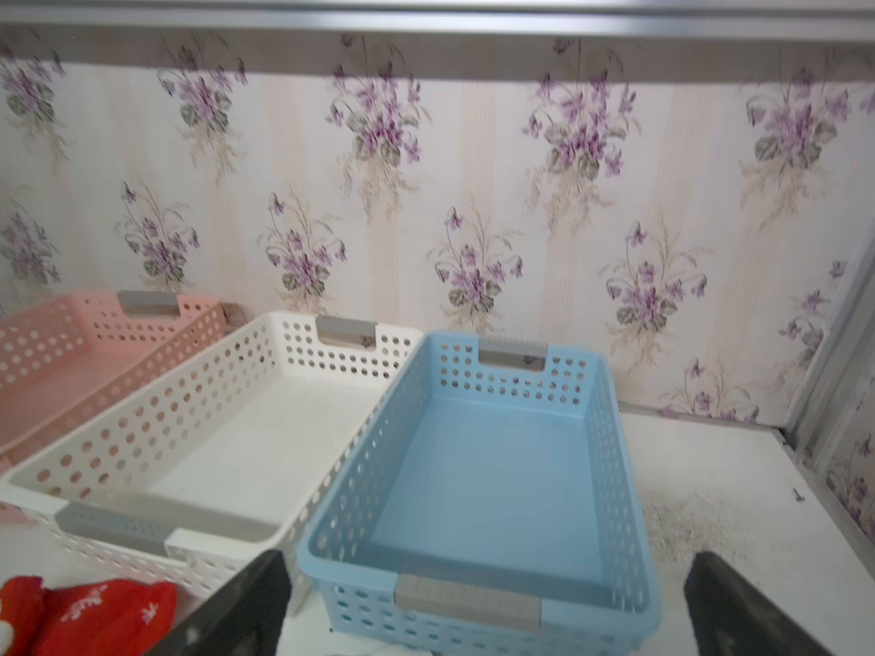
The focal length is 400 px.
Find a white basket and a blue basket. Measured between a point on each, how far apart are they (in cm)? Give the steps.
White basket: at (189, 480), depth ≈ 38.0 cm
Blue basket: at (473, 548), depth ≈ 33.3 cm
Difference in the image plane ≈ 27.1 cm
Depth difference = 38.0 - 33.3 = 4.7 cm
Distance = sqrt(difference in the image plane^2 + depth difference^2) = sqrt(27.1^2 + 4.7^2) = 27.5 cm
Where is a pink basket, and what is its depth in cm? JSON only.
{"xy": [21, 400], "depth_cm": 46.7}
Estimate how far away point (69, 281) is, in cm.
60.7
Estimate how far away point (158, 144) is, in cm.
51.2
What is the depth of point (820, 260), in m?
0.443
